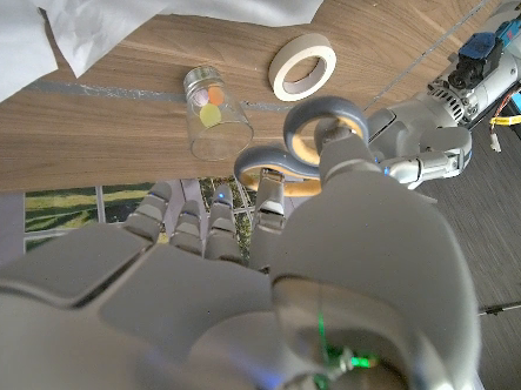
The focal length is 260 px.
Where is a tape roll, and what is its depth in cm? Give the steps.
Position in the image: (309, 45)
Opposite edges: (271, 82), (333, 51)
Size in the image = √((333 − 271)² + (82 − 51)²) = 69 px
Physical size ≈ 11.0 cm
Depth = focal length × physical size ÷ size in the image = 260 × 11.0 ÷ 69 = 41.4 cm
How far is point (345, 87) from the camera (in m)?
0.57
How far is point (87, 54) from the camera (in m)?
0.27
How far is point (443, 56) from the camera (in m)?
0.61
